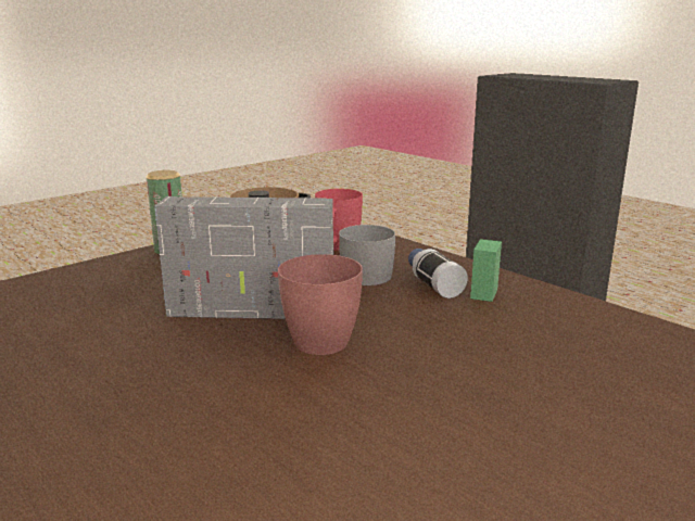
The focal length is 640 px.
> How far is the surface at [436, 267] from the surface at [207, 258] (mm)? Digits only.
308
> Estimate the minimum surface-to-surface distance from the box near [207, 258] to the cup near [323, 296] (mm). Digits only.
13
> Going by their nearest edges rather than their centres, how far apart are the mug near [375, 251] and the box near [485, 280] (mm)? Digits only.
121
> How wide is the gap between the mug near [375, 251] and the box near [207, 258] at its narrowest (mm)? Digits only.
77
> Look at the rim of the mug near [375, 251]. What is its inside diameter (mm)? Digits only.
80
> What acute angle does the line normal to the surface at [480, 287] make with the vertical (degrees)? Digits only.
90
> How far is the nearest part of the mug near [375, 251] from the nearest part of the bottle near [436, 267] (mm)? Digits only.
23
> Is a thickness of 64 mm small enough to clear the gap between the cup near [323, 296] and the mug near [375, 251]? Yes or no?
Yes
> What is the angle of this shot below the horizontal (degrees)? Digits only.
20
